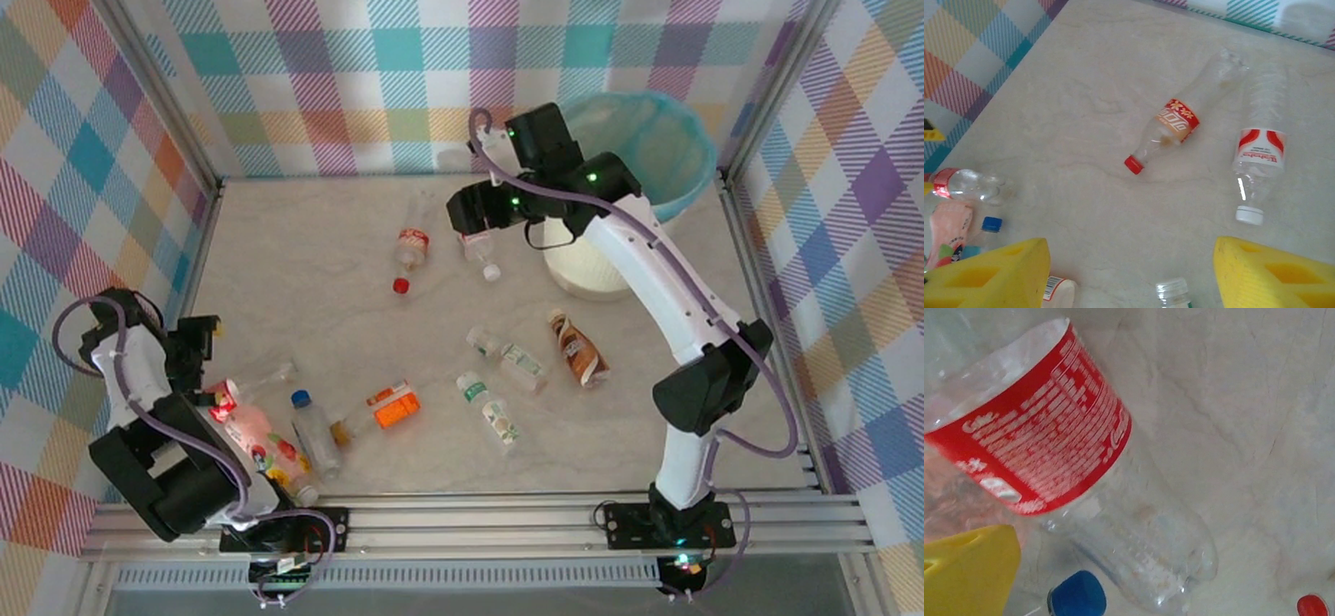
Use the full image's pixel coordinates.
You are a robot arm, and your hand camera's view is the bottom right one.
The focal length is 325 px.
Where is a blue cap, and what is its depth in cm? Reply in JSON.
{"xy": [1078, 595], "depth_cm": 19.0}
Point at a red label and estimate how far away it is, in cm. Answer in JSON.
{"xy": [1041, 434], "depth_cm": 9.9}
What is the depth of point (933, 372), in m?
0.131
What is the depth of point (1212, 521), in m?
0.254
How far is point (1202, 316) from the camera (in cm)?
16.2
